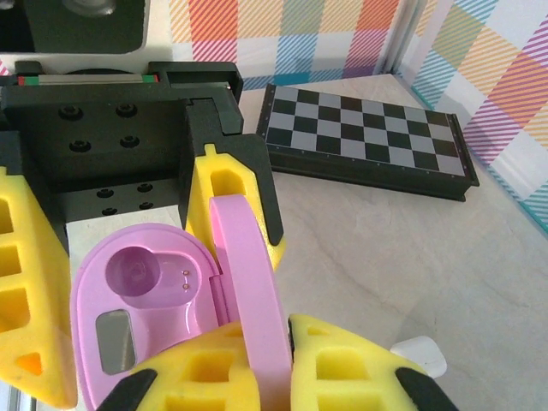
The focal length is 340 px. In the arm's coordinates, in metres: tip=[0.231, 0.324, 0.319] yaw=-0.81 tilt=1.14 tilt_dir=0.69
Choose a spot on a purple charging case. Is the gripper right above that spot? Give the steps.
Purple charging case: pixel (146, 300)
Where the gripper would land: (275, 333)
Error right in the picture ≈ -0.037 m
Error up in the picture ≈ 0.008 m
Picture right, in the arm's axes = (cos(yaw), sin(yaw)) = (cos(-0.81), sin(-0.81)) = (0.689, -0.724)
Picture up, in the arm's axes = (-sin(yaw), cos(yaw)) = (0.724, 0.689)
Move = error right × picture right + error up × picture up = -0.037 × (0.689, -0.724) + 0.008 × (0.724, 0.689) = (-0.020, 0.032) m
Goal = tip + move = (0.231, 0.324) + (-0.020, 0.032) = (0.211, 0.356) m
Distance to move = √((-0.020)² + 0.032²) = 0.038 m
Lined up (within 0.02 m)? 0.038 ≥ 0.02, so no
